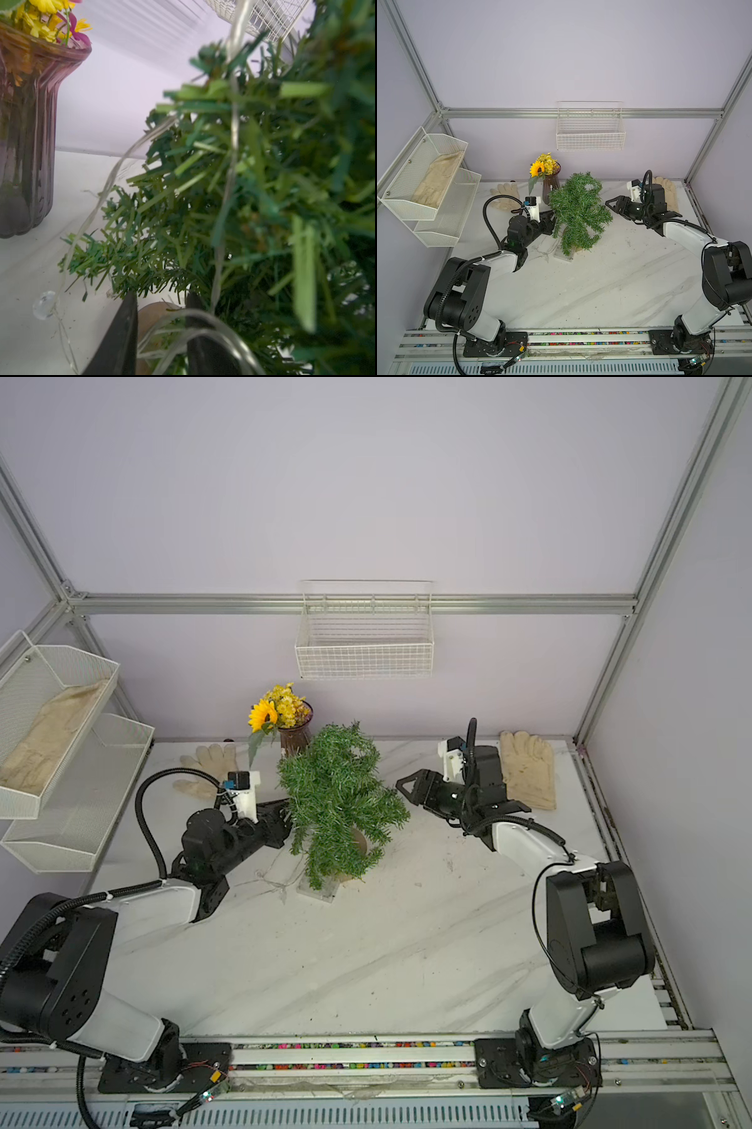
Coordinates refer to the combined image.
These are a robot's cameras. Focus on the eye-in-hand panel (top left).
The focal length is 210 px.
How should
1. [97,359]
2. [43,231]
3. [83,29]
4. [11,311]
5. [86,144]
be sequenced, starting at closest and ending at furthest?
[97,359] → [83,29] → [11,311] → [43,231] → [86,144]

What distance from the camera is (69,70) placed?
0.550 feet

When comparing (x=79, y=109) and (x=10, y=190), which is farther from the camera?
(x=79, y=109)

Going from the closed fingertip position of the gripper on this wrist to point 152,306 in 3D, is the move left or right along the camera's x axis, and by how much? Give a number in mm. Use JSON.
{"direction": "left", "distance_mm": 28}

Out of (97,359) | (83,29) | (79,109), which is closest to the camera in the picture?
(97,359)

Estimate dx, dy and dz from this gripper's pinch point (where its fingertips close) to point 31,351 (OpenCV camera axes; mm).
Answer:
(-134, 93, 86)

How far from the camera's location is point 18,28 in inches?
4.99

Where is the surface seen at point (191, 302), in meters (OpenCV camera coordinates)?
(0.001, 0.046, 0.092)

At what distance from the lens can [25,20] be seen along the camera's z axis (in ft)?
0.415

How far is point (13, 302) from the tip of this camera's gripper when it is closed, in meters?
0.203

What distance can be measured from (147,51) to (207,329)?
43.5 cm

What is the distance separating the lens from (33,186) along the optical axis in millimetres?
215

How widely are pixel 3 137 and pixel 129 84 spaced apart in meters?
0.289

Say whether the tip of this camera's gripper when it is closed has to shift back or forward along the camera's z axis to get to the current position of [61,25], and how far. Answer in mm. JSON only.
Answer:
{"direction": "forward", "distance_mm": 52}

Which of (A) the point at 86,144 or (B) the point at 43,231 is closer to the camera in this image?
(B) the point at 43,231

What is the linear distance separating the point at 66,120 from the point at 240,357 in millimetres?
441

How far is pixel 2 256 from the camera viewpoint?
214 millimetres

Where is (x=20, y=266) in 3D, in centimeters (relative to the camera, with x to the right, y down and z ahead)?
(-18.9, 8.3, 21.9)

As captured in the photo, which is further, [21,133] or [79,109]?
[79,109]

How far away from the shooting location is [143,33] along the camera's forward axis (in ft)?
1.198

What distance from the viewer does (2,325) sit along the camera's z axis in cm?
18.0

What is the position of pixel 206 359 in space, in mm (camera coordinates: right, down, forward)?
(5, 49, 66)

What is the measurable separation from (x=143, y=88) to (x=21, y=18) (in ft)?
1.065

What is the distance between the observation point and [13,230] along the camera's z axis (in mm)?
224

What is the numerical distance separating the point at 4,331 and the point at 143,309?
129 millimetres

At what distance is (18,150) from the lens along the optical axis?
0.181 metres

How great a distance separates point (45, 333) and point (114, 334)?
196 mm
